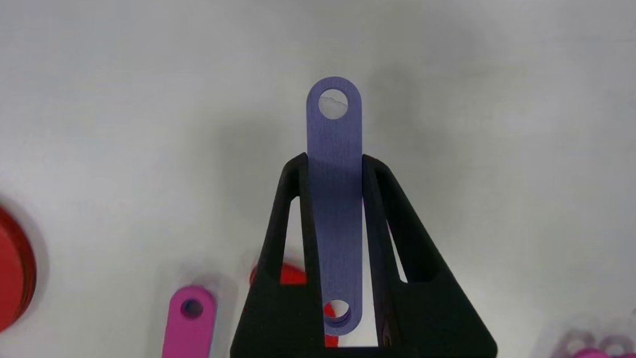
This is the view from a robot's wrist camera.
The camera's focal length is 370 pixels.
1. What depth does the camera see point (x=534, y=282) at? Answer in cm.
That's 17.4 centimetres.
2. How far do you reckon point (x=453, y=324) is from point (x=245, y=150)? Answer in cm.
~11.3 centimetres
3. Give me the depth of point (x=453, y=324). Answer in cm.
The depth is 7.1 centimetres.
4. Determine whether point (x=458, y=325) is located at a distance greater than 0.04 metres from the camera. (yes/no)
Yes
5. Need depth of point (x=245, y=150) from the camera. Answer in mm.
The camera is 159 millimetres from point (x=245, y=150).
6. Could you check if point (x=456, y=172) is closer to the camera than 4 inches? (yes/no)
No
